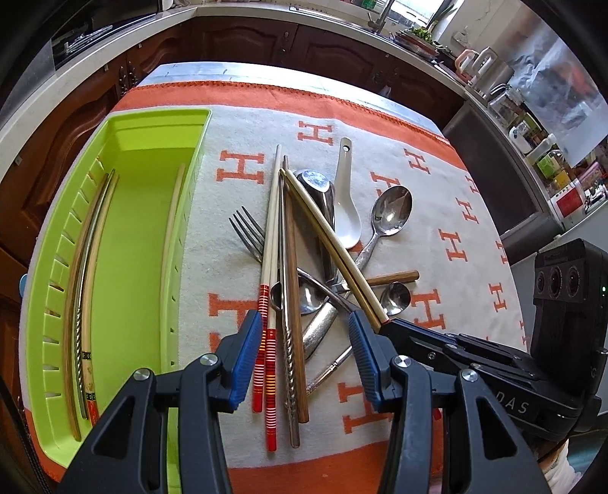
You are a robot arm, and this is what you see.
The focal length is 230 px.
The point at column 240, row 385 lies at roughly 7.3cm from the camera.
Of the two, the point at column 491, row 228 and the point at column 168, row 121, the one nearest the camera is the point at column 168, row 121.
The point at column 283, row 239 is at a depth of 17.9cm.
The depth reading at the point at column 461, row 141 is 71.2cm.
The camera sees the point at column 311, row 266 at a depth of 18.8cm.
